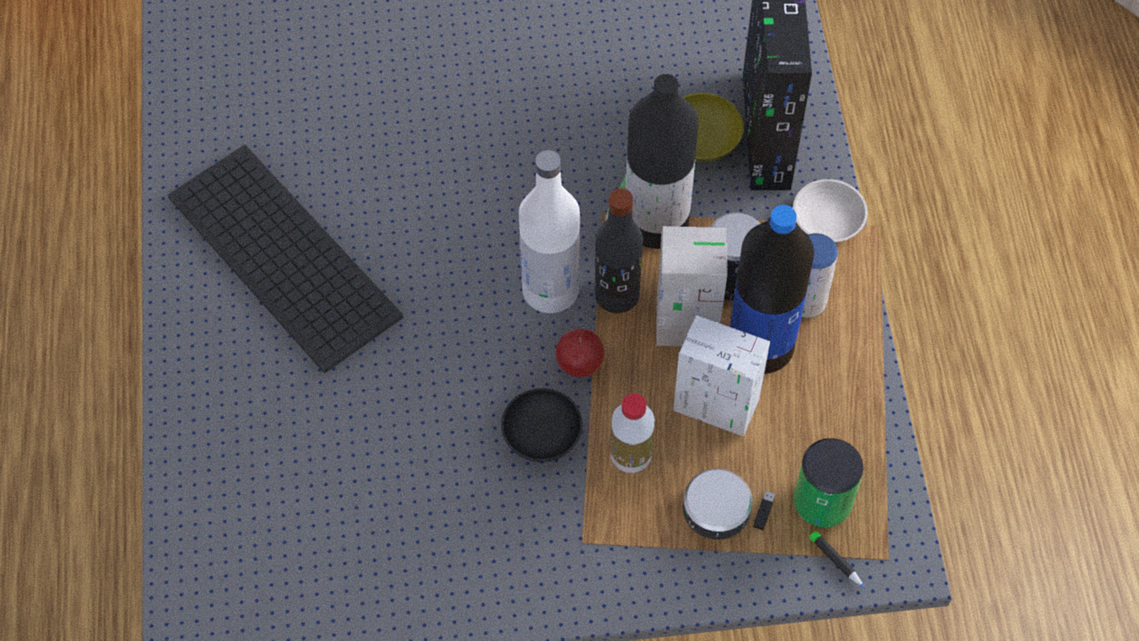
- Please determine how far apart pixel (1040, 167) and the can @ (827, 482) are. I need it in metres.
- 1.61 m
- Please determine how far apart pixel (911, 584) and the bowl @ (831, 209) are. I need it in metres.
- 0.55 m
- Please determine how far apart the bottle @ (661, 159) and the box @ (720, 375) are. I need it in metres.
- 0.29 m
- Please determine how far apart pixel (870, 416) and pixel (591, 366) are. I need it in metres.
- 0.36 m
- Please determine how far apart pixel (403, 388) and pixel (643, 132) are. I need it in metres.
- 0.46 m
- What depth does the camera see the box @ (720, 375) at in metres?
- 2.30 m
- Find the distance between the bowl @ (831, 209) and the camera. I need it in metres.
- 2.57 m
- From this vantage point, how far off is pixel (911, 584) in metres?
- 2.31 m
